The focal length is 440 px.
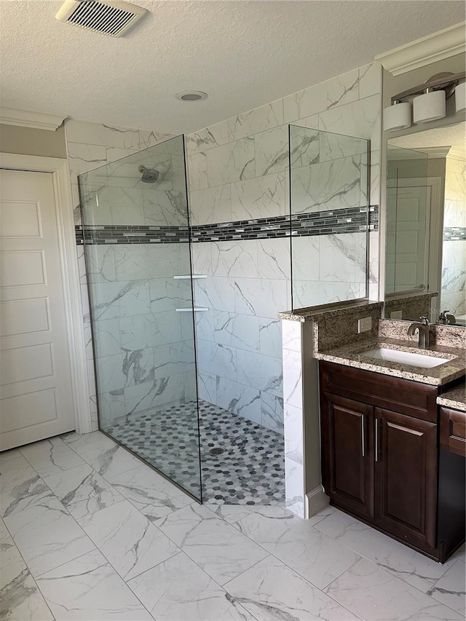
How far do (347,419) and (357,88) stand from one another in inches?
76.7

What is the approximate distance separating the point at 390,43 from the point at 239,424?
2.87 meters

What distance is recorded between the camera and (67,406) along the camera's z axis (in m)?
3.69

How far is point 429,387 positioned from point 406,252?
94 centimetres

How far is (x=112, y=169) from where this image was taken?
3086mm

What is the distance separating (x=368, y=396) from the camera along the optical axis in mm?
2197

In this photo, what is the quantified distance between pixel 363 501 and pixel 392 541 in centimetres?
22

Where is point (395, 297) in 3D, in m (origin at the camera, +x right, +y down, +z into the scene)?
(0.97, -0.08, 2.66)

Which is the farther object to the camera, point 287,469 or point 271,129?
point 271,129

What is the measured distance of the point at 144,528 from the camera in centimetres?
241

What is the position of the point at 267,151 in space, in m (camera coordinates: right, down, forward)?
(0.26, -1.21, 3.37)

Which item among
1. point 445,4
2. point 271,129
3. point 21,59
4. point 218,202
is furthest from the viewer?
point 218,202

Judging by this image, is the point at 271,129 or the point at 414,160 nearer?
the point at 414,160

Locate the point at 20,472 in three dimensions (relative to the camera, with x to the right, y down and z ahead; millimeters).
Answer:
(-1486, 1133, 3092)

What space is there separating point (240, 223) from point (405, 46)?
67.6 inches

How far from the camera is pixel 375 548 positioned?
217cm

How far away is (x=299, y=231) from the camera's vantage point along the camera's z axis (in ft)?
9.15

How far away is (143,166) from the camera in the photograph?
2.71 meters

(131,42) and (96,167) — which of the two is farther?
(96,167)

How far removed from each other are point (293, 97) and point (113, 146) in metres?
1.53

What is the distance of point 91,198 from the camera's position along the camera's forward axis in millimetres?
3395

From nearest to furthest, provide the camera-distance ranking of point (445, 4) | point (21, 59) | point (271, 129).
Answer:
point (445, 4)
point (21, 59)
point (271, 129)

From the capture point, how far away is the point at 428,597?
1858 millimetres
